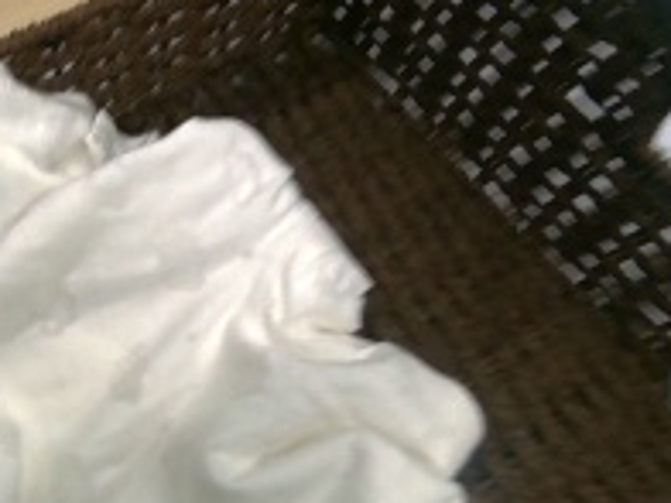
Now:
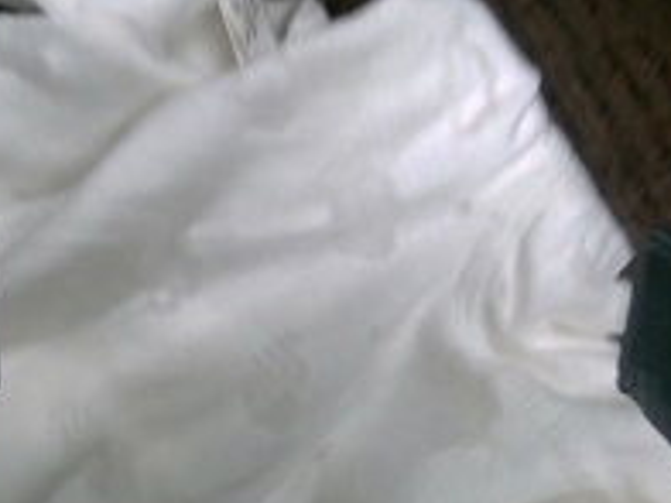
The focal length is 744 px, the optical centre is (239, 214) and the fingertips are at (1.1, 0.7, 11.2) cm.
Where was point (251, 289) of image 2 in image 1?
[110, 315]
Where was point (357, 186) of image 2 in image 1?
[174, 242]
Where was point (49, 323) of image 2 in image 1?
out of view
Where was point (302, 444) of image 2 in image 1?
[151, 418]
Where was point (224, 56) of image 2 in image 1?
[90, 168]
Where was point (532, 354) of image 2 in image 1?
[295, 341]
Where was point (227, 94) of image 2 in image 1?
[84, 187]
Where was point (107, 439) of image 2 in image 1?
[17, 423]
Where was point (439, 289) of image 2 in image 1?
[235, 306]
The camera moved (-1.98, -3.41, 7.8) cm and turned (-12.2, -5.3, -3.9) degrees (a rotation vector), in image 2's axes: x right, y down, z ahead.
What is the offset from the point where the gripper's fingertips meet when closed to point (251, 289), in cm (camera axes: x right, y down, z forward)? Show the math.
Same point in image 1: (110, 315)
Lens distortion: small
Corrected for the turn = (110, 315) rotated by (12.2, 5.3, 3.9) degrees = (180, 149)
Parallax in y = 149 − 289 = -140 px
Pixels from centre = 149 − 214 = -65 px
Depth = (focal length × move down − pixels from centre × move ahead) / parallax = (744 × (-3.41) − (-65) × 7.8) / (-140) = (-2537.04 − (-507)) / (-140) = -2030.04 / (-140) = 14.5 cm
Right of the camera = (x − centre x) × depth / focal length = (251 − 239) × 14.5 / 744 = 0.2 cm
Down from the camera = (y − centre y) × depth / focal length = (289 − 214) × 14.5 / 744 = 1.5 cm
Offset = (right, down, depth) − fingertips = (0.2, 1.5, 14.5) − (1.1, 0.7, 11.2) = (-0.9, 0.8, 3.3) cm
Between the fingers? no
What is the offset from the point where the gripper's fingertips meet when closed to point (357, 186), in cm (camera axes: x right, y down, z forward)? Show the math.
Same point in image 1: (174, 242)
Lens distortion: small
Corrected for the turn = (174, 242) rotated by (12.2, 5.3, 3.9) degrees = (246, 80)
Parallax in x = 246 − 357 = -111 px
Pixels from centre = 246 − 239 = 7 px
Depth = (focal length × move right − pixels from centre × move ahead) / parallax = (744 × (-1.98) − 7 × 7.8) / (-111) = (-1473.12 − 54.6) / (-111) = -1527.72 / (-111) = 13.8 cm
Right of the camera = (x − centre x) × depth / focal length = (357 − 239) × 13.8 / 744 = 2.2 cm
Down from the camera = (y − centre y) × depth / focal length = (186 − 214) × 13.8 / 744 = -0.5 cm
Offset = (right, down, depth) − fingertips = (2.2, -0.5, 13.8) − (1.1, 0.7, 11.2) = (1.1, -1.2, 2.6) cm
Between the fingers? no
